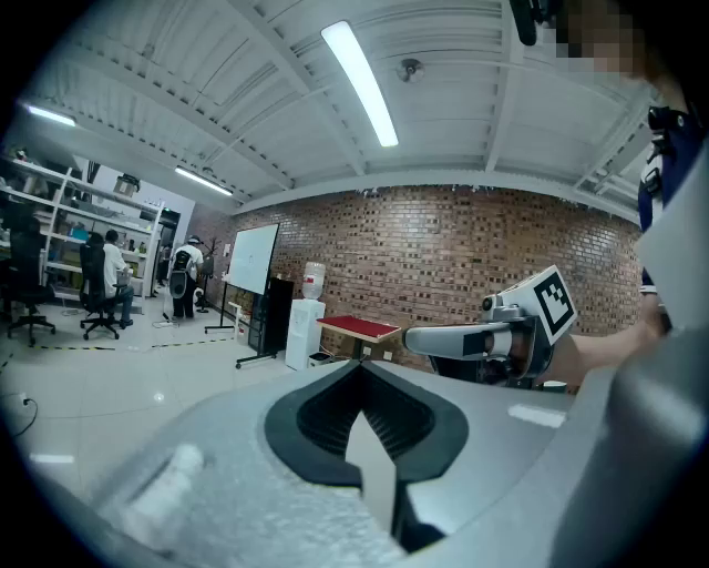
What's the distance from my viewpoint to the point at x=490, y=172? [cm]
144.1 cm

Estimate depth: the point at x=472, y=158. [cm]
153.5 cm

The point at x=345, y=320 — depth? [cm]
161.8 cm

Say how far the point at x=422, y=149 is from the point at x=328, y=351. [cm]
275.9 cm

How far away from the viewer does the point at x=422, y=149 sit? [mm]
1642 mm

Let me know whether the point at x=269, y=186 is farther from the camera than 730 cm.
no

